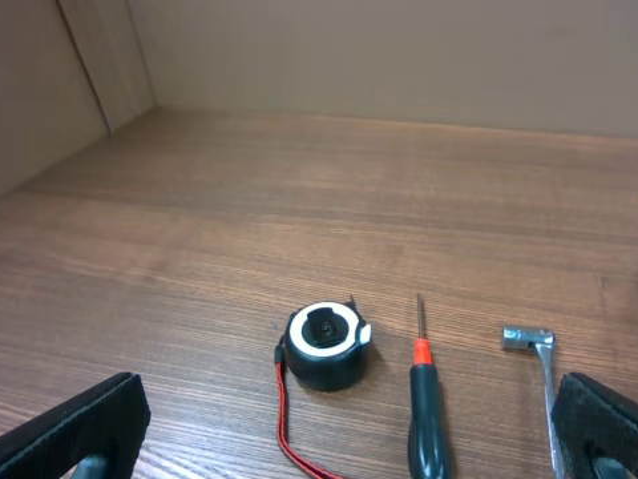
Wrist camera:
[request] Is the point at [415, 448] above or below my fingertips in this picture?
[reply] The point at [415, 448] appears below the fingertips in the picture.
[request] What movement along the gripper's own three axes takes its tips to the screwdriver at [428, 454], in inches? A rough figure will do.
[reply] Expressed in the hand's own frame, the displacement to the screwdriver at [428, 454] is 2 inches to the right, 5 inches down and 3 inches forward.
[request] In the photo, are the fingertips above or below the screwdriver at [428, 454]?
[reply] In the photo, the fingertips are above the screwdriver at [428, 454].
